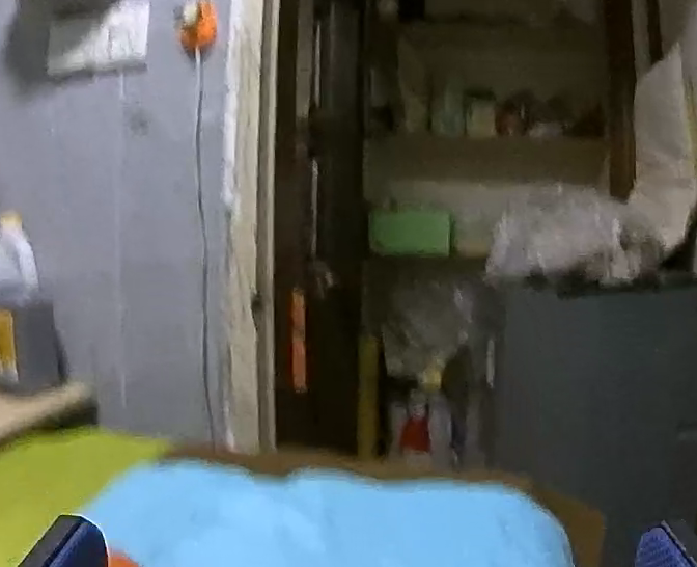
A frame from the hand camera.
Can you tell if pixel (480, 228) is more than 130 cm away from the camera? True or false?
True.

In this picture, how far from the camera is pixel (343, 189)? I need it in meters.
1.627 m from the camera.

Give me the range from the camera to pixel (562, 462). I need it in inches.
43.8 in.

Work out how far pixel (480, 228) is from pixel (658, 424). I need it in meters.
Approximately 1.055 m.

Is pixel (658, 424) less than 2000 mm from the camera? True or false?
True.

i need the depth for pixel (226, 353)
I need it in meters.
Maybe 0.841 m.

